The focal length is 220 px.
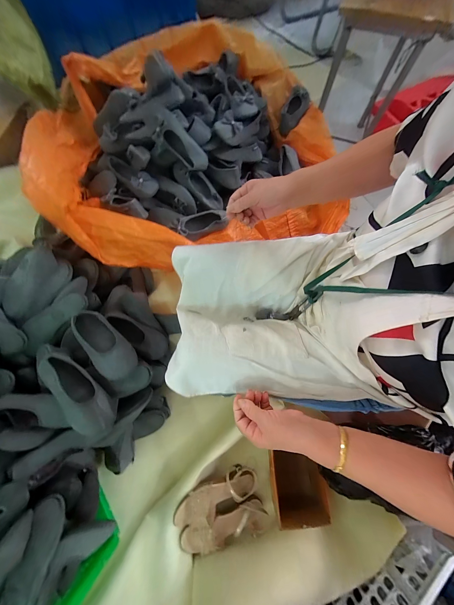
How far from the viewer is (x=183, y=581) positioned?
603 mm

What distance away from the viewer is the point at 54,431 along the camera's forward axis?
1.905 feet

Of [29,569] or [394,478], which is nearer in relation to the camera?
[394,478]

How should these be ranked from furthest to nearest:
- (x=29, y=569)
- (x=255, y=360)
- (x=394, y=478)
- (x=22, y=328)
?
(x=22, y=328)
(x=29, y=569)
(x=255, y=360)
(x=394, y=478)

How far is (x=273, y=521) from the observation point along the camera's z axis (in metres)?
0.670

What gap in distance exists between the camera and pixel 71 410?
0.523 meters

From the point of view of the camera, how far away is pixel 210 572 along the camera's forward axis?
0.568 m

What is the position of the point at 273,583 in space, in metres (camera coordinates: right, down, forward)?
(0.113, 0.682, 0.545)

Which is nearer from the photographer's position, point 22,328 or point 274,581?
point 274,581

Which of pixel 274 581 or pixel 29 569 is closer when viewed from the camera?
pixel 29 569

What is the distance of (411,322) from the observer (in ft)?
0.663

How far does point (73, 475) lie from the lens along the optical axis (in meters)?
0.606

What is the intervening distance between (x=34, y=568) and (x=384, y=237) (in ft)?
2.908

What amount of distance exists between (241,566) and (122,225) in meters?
0.979

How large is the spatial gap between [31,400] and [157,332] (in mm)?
369

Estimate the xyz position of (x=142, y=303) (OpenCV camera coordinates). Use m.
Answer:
(-0.306, 0.004, 0.814)

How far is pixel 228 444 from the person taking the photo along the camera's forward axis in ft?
2.179

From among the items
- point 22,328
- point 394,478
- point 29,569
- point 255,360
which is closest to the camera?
point 394,478

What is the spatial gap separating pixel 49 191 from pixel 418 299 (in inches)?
32.57

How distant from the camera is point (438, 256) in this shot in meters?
0.201

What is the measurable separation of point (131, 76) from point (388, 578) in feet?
6.663

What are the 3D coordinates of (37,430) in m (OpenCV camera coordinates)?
(-0.481, 0.325, 0.570)

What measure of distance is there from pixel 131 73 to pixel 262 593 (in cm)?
195.0
